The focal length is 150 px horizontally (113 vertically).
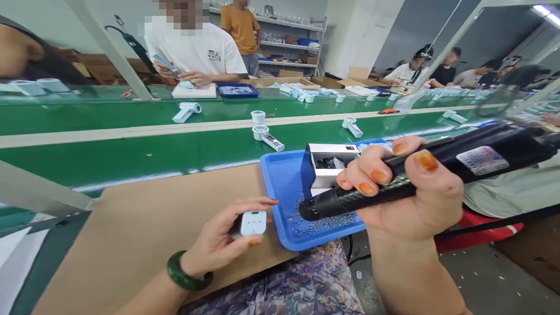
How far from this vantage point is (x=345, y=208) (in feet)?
0.461

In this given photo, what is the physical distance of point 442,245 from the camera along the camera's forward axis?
829 mm

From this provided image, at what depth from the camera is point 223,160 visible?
152.2cm

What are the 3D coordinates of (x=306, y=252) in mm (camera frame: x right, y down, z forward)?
(74, 345, 417)

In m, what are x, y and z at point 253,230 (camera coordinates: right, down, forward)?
(-0.032, 0.123, 0.206)

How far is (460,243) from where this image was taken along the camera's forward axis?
32.32 inches

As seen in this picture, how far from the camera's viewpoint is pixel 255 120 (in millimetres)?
706

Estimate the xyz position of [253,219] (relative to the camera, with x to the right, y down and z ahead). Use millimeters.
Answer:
(-33, 108, 215)

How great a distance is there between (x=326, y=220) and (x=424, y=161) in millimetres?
328

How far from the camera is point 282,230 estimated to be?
1.011 feet

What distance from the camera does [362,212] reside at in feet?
0.478

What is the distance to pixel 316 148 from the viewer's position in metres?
0.341

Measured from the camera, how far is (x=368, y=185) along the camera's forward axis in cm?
11.0
